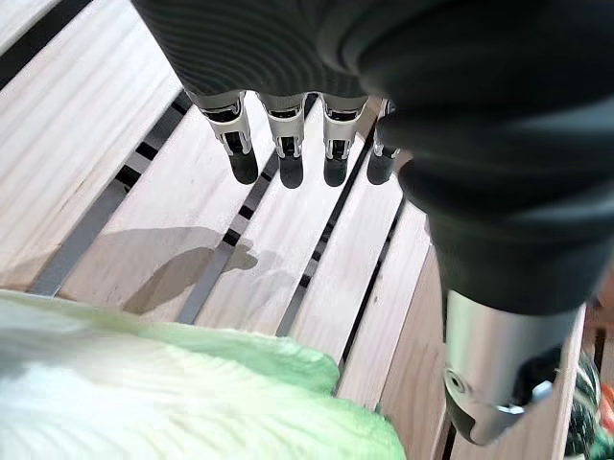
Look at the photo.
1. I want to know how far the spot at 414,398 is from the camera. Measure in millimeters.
271
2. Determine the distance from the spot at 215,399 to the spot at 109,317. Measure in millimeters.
74
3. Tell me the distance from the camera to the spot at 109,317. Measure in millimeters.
158
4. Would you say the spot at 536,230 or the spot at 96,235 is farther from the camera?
spot at 96,235
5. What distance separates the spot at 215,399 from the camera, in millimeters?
177
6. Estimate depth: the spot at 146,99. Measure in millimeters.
179
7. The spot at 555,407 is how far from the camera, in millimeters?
201
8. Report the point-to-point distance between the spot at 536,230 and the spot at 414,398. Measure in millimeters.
267
